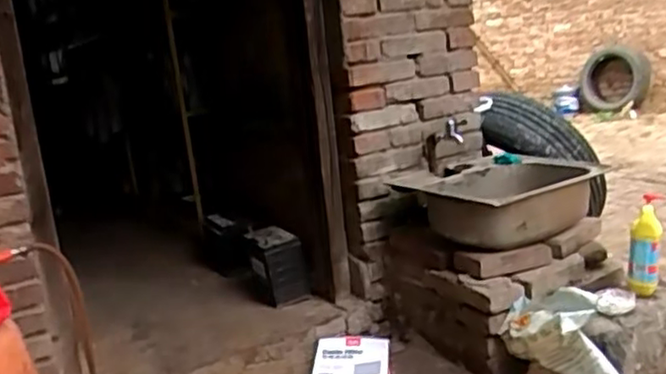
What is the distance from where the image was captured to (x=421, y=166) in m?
1.891

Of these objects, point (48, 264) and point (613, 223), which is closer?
point (48, 264)

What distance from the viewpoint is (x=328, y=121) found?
1.788 m

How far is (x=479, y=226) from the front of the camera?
1.625 meters

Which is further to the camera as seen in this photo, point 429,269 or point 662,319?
point 429,269

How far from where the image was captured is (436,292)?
1733 millimetres

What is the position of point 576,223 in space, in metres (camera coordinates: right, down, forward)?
(0.618, 0.093, 1.715)

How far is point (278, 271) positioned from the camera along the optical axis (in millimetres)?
1978

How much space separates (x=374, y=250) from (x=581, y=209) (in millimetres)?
549

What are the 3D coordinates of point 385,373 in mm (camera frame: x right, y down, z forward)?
(131, 470, 1686)

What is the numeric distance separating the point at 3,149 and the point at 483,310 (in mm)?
1154

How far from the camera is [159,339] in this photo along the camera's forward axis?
1.896 m

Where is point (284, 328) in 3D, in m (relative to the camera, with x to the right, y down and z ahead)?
(-0.135, 0.393, 1.849)

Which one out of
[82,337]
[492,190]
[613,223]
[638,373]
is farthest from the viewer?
[613,223]

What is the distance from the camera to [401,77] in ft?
5.858

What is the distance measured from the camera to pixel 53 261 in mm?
1573

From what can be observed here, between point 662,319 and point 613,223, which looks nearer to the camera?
point 662,319

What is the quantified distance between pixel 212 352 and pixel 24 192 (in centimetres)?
64.0

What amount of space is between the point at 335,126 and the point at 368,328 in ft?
1.902

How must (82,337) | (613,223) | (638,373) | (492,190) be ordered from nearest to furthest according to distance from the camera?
(638,373)
(82,337)
(492,190)
(613,223)

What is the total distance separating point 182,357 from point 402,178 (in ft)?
2.551

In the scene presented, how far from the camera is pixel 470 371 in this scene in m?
1.653

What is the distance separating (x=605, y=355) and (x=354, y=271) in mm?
707
